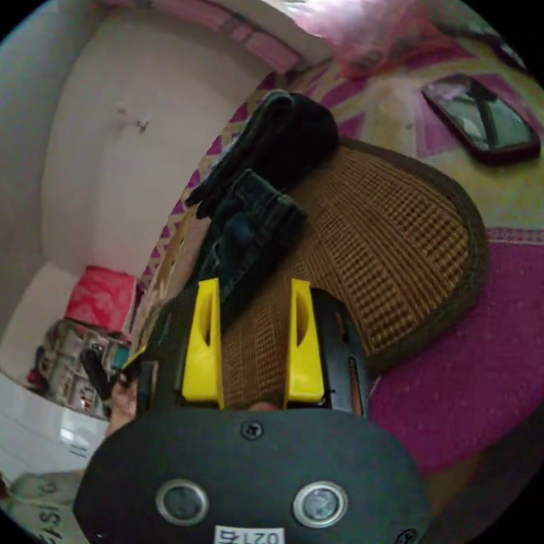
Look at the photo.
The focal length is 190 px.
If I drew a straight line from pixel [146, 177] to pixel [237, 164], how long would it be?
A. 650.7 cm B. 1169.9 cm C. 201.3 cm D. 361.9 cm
C
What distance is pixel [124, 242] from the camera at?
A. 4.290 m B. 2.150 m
B
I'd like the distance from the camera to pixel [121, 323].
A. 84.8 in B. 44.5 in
A
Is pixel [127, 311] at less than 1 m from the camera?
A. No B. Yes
A
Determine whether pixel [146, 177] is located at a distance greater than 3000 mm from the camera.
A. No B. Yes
A
